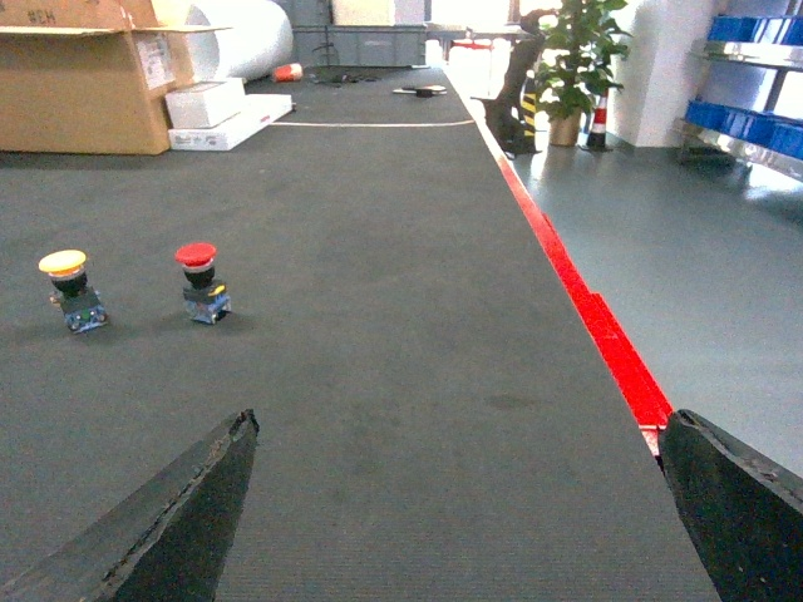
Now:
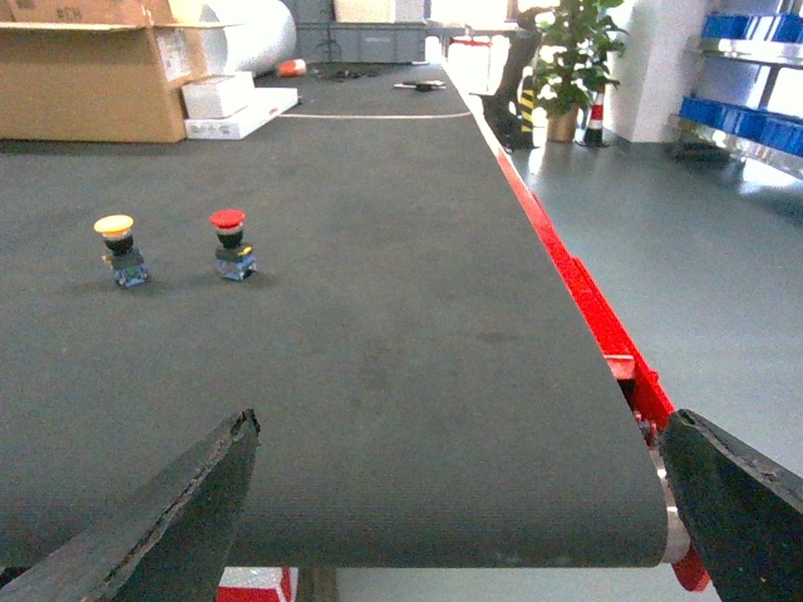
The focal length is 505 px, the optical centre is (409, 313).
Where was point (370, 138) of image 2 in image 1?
[367, 149]
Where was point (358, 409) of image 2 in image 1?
[342, 506]
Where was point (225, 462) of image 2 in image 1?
on the gripper
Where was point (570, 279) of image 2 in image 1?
[591, 320]
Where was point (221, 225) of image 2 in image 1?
[188, 262]
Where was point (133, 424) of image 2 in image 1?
[60, 529]
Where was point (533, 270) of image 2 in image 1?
[548, 309]
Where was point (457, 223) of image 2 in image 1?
[460, 250]
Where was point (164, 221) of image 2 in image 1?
[135, 247]
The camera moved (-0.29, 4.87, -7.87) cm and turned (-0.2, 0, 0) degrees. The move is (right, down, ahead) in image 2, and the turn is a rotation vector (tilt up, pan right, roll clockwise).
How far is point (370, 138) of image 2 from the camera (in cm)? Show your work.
Match in image 1: (367, 149)
Lens distortion: small
Without the rotation = (367, 149) rotated by (0.2, 0, 0) degrees = (367, 147)
Shift in y = 147 − 138 = 9 px, too small to triangulate
Depth by eye ≈ 125.1 cm
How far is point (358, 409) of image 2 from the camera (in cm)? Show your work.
Match in image 1: (342, 506)
Lens distortion: small
Without the rotation = (342, 506) rotated by (0.2, 0, 0) degrees = (342, 504)
Shift in y = 504 − 409 = 95 px
Pixels from centre = 504 − 313 = 191 px
Depth = (focal length × move down − pixels from centre × move ahead) ÷ shift = (505 × 4.87 − 191 × (-7.87)) ÷ 95 = (2459.35 − (-1503.17)) ÷ 95 = 3962.52 ÷ 95 = 41.7 cm
